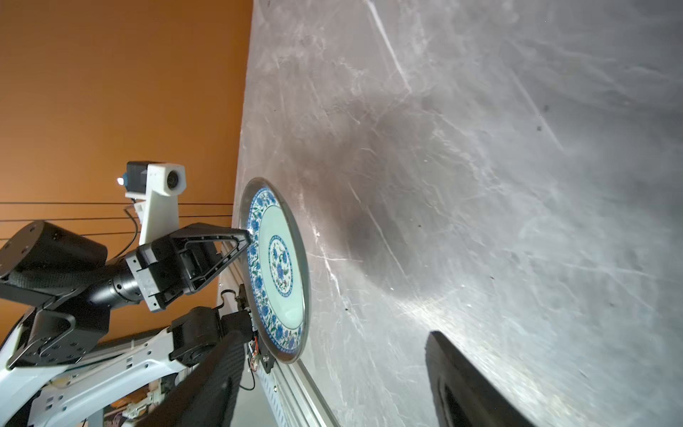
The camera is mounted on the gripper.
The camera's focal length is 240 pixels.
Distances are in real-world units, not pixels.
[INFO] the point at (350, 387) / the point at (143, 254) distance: 268 mm.
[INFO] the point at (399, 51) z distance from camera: 239 mm.
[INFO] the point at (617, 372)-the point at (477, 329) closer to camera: The point at (617, 372).
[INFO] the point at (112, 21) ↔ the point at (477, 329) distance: 750 mm.
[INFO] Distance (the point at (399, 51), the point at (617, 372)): 268 mm.
